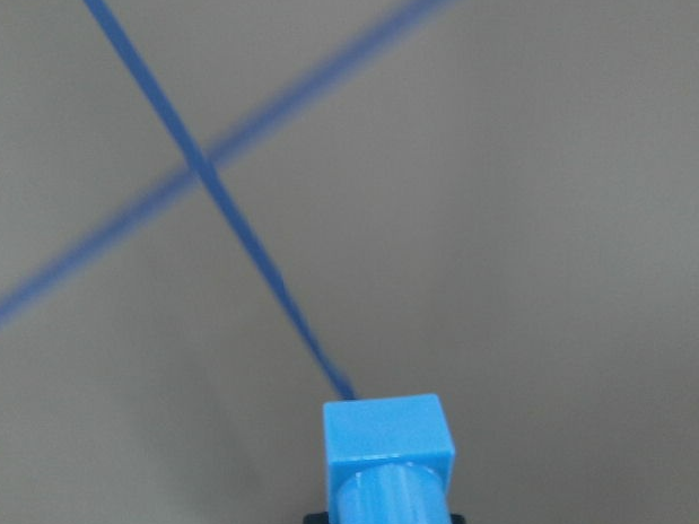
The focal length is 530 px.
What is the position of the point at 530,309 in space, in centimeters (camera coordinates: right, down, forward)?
(10.7, 2.8, 31.1)

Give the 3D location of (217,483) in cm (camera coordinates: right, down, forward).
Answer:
(-8.1, 13.6, 32.1)

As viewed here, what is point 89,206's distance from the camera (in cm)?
30.7

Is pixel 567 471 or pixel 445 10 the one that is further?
pixel 567 471

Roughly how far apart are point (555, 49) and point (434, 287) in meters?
0.152

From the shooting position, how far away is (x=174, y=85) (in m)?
0.300

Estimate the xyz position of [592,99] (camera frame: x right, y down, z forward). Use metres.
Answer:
(0.139, -0.093, 0.301)

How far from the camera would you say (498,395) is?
31.6 cm

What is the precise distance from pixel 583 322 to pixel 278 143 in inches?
8.18

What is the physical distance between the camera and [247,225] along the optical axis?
1.012ft

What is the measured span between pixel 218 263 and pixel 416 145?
0.135 metres

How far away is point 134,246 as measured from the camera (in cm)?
30.9

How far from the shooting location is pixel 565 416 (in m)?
0.316

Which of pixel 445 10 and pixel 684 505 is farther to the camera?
pixel 684 505

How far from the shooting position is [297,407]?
317 mm

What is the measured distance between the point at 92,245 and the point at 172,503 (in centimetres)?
16.4

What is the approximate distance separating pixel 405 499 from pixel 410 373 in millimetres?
190

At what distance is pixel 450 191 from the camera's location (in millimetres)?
306

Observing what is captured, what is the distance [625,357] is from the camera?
31.3 centimetres

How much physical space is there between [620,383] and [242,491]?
0.780 ft
